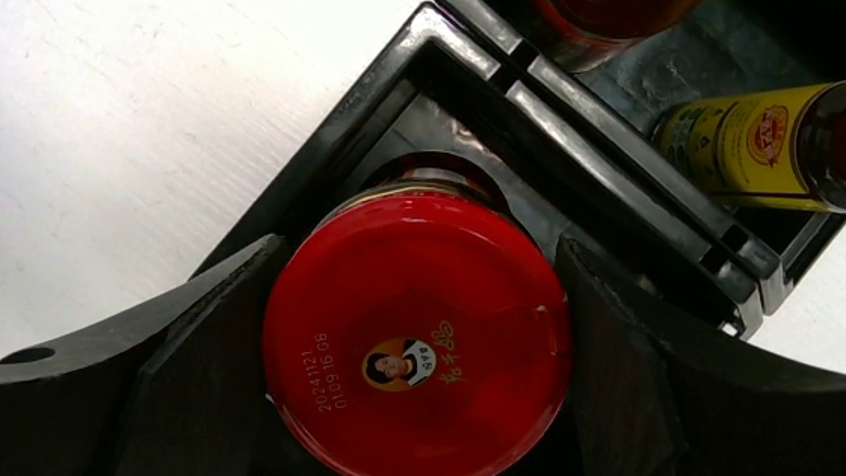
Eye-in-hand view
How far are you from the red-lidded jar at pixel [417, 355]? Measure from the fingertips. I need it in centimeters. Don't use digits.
Four centimetres
